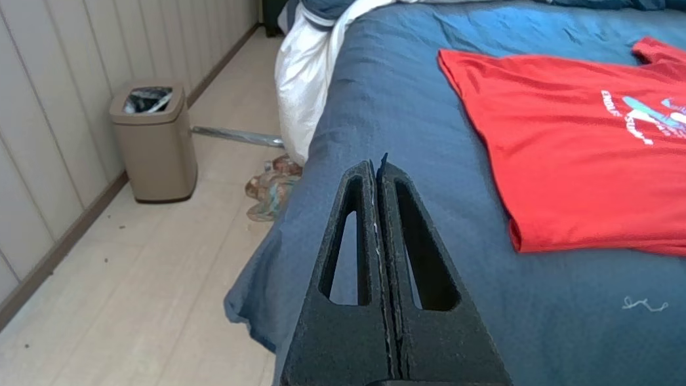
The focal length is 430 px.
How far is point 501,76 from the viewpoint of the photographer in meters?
0.64

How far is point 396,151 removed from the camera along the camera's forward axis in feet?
1.53

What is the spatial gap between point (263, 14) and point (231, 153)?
1.17m

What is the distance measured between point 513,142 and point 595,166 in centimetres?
9.0

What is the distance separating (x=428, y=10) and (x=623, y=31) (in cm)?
40.7

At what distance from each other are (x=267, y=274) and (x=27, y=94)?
86.0 centimetres

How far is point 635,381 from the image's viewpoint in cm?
40.2

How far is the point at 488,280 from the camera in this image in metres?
0.40

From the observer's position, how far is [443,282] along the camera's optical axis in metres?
0.09

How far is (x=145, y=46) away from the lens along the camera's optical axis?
134.9 centimetres

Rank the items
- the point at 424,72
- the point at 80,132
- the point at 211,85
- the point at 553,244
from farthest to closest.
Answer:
the point at 211,85 > the point at 80,132 > the point at 424,72 > the point at 553,244

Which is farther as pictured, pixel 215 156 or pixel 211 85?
pixel 211 85

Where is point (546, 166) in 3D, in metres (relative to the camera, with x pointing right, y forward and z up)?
(0.218, 0.461, 0.029)

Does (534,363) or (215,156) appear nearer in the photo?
(534,363)

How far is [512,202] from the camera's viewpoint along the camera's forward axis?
412 millimetres

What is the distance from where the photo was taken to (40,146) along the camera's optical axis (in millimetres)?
1000

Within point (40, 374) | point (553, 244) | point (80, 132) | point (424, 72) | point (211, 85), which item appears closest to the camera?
point (553, 244)

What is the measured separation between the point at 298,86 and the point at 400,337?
1.01 meters

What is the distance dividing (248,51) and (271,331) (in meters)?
1.84

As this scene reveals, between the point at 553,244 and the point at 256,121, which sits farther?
the point at 256,121

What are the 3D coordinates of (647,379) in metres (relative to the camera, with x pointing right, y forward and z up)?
(0.282, 0.399, -0.173)

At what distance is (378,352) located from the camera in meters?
0.07

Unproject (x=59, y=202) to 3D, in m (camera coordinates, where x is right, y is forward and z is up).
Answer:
(-0.732, 1.086, -0.024)
